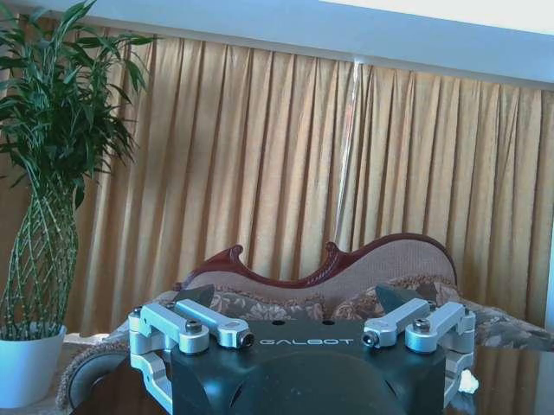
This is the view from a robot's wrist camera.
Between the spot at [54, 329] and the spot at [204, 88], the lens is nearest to the spot at [54, 329].
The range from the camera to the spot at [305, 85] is 262 centimetres.
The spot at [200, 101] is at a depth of 256 centimetres.
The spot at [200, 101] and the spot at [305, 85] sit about 81 centimetres from each other.
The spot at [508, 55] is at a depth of 216 centimetres.
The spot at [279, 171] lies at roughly 258 centimetres from the camera.
